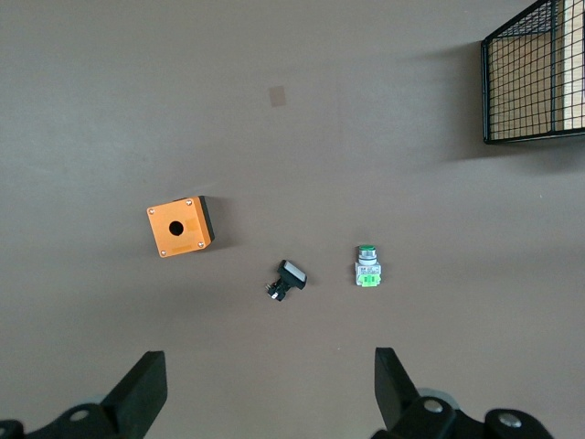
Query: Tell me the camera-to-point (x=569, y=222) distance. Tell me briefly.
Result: About 578 mm.
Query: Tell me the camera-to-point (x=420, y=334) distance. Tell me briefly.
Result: About 609 mm.
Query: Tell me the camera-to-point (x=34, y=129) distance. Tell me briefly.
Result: About 556 mm.
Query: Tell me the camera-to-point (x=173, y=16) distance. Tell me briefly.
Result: About 530 mm.
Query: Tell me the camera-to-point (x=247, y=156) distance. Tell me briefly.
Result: About 562 mm.
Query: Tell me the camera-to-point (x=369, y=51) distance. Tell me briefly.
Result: About 538 mm.
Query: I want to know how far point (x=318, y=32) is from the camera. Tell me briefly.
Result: I'd say 534 mm.
